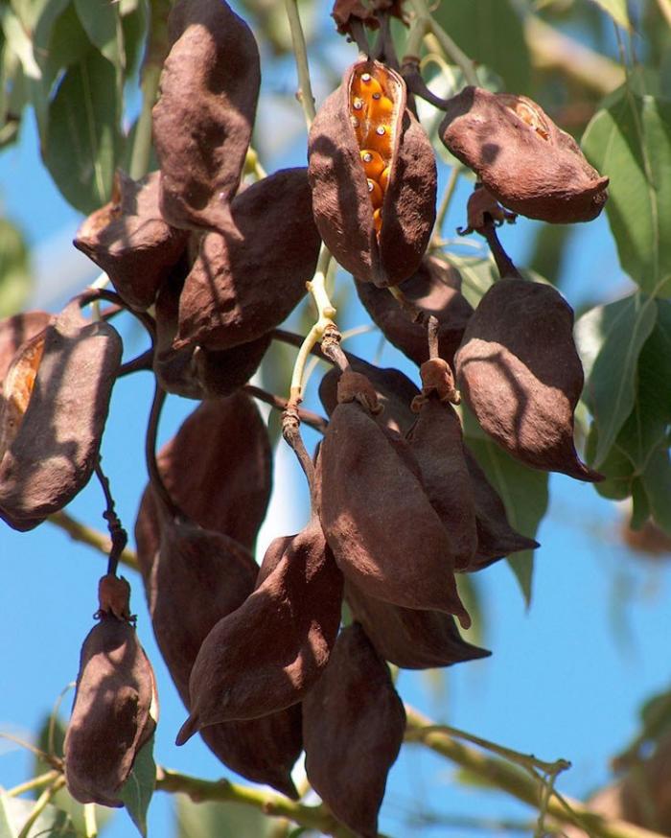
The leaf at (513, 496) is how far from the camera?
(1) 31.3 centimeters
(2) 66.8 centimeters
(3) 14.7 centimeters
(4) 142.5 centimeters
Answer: 2
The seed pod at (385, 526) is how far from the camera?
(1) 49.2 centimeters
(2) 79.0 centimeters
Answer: 1
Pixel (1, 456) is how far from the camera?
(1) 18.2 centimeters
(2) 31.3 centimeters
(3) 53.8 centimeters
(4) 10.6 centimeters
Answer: 3
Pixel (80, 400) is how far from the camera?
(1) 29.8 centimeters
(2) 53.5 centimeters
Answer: 2
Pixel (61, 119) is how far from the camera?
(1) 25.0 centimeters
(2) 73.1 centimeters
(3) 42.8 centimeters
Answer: 2
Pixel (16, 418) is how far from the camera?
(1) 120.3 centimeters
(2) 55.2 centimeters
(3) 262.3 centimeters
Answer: 2
